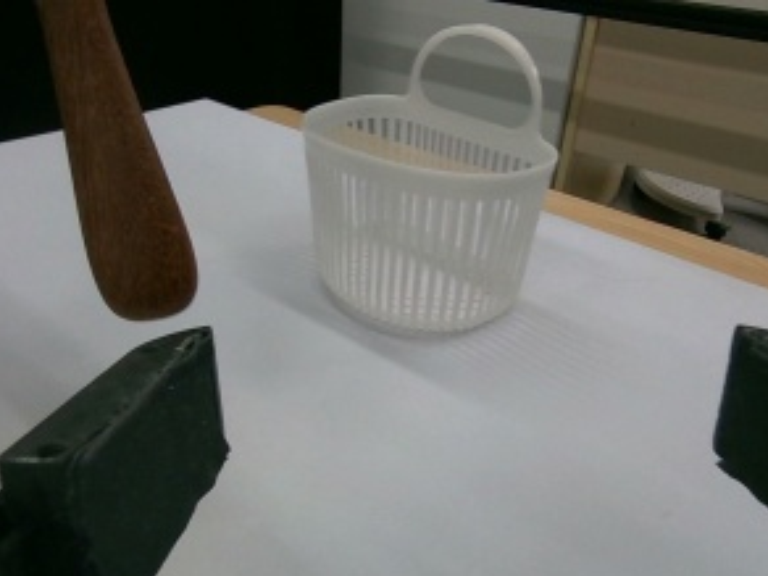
Where in the image can you see the basket?

<430, 216>

